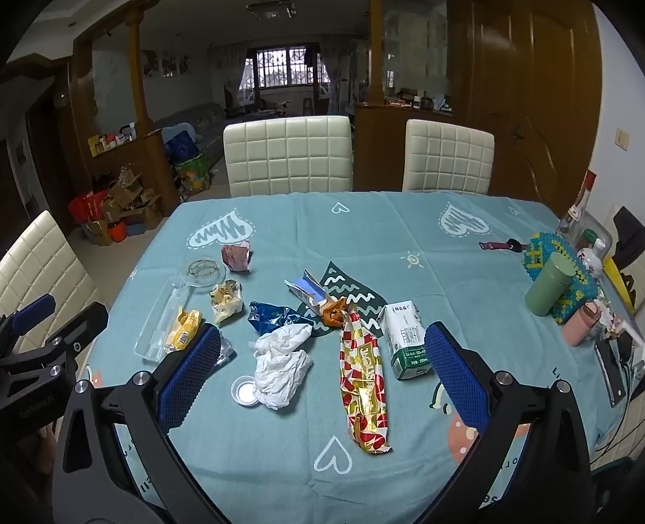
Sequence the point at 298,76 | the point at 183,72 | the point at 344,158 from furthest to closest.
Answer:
the point at 298,76 → the point at 183,72 → the point at 344,158

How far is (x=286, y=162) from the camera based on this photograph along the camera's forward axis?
2.387 ft

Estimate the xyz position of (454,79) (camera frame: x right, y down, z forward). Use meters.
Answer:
(1.184, -1.592, 1.541)

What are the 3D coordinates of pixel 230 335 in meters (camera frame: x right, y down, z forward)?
(-0.137, 0.116, 0.344)

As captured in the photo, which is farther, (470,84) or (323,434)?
(470,84)

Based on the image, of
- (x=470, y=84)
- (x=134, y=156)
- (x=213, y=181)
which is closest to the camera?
(x=470, y=84)

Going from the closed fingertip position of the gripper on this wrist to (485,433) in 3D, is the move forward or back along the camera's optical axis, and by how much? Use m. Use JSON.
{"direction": "back", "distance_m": 0.086}

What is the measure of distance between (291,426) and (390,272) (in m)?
0.307

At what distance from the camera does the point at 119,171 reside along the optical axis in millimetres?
1692

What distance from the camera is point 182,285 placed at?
0.419 meters

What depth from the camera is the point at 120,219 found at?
1.823 metres

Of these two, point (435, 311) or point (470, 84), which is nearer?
point (435, 311)

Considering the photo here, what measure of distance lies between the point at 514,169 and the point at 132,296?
78.11 inches

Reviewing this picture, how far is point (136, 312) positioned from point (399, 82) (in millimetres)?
2635

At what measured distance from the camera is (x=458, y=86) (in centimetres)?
153.9

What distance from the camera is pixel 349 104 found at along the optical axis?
4419mm

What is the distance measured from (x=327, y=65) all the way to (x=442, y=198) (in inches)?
217.12

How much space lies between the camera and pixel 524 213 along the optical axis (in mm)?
623

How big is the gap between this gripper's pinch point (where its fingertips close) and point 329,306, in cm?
24.7

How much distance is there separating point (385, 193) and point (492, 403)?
678mm

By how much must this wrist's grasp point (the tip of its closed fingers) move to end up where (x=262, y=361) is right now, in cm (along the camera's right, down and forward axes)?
(-7.3, 8.8, 14.7)

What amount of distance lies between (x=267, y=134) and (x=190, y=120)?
4.101 metres

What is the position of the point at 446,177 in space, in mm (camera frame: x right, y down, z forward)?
(457, -299, 796)

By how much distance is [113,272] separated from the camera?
1546mm

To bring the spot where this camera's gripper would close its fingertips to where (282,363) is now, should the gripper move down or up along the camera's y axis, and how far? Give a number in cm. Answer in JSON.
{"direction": "down", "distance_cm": 9.0}

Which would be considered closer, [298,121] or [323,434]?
[323,434]

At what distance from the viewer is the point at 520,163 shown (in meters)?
1.141
